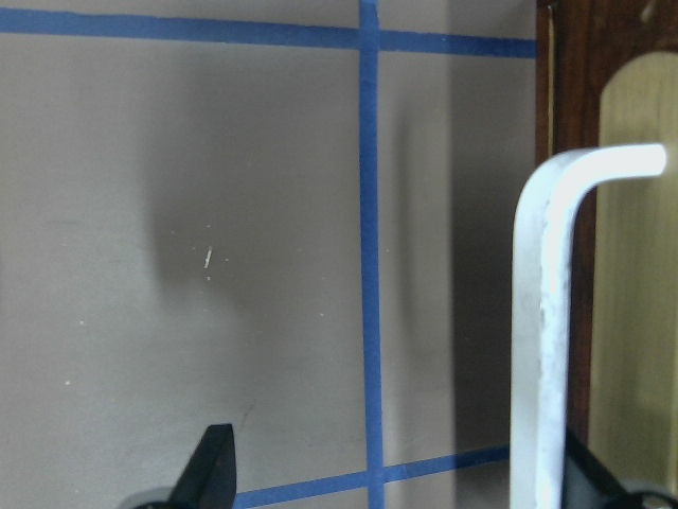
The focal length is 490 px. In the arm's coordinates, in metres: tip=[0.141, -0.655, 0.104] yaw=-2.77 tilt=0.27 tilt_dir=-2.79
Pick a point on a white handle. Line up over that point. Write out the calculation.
White handle: at (542, 319)
Spot straight below the gripper: (312, 342)
Offset right in the picture ≈ 0.039 m
Offset up in the picture ≈ 0.040 m
Picture right, in the arm's axes = (cos(yaw), sin(yaw)) = (cos(-2.77), sin(-2.77)) = (-0.932, -0.363)
Picture up, in the arm's axes = (-sin(yaw), cos(yaw)) = (0.363, -0.932)
Move = offset right * picture right + offset up * picture up = 0.039 * (-0.932, -0.363) + 0.040 * (0.363, -0.932) = (-0.022, -0.051) m
Target = tip + move = (0.141, -0.655) + (-0.022, -0.051) = (0.119, -0.706) m
Length of the move = sqrt((-0.022)^2 + (-0.051)^2) = 0.056 m
Lined up to begin with (within 0.02 m)? 0.056 >= 0.02, so no
